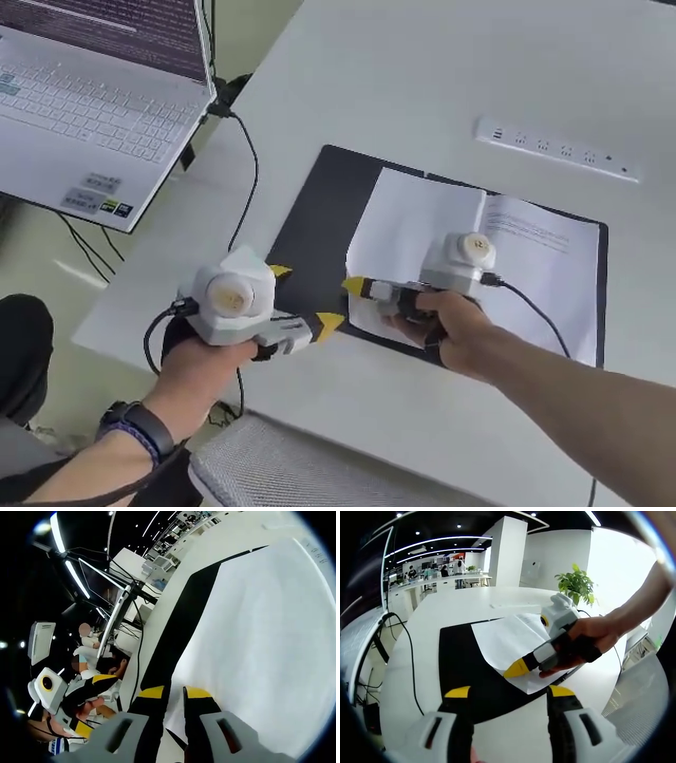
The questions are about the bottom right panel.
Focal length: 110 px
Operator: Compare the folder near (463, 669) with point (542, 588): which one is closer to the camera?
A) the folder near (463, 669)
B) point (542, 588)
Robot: A)
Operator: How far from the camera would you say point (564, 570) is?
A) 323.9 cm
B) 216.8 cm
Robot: B)
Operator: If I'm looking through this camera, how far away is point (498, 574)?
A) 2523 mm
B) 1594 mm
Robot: A)
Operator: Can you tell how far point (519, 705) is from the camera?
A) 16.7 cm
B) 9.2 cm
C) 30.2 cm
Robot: A)
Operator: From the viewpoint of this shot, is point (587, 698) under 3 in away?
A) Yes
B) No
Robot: B)
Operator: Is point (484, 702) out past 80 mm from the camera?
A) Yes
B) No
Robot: A)
